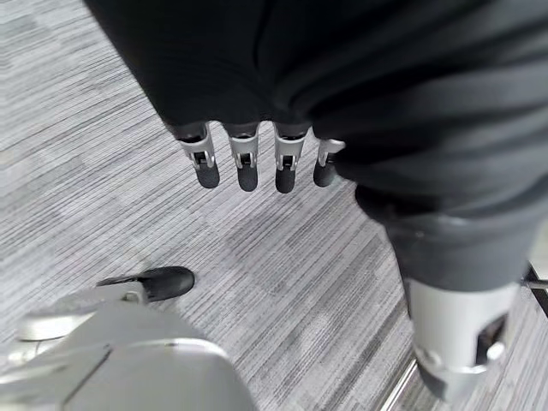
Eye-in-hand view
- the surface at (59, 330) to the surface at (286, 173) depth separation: 2.6in
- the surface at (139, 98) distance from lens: 23.6in
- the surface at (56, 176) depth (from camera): 20.7in
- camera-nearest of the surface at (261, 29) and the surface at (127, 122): the surface at (261, 29)
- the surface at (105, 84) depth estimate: 22.7in
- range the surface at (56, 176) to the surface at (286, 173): 22.6in
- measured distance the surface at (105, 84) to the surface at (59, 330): 21.8in
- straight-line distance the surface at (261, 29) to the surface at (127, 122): 25.8in
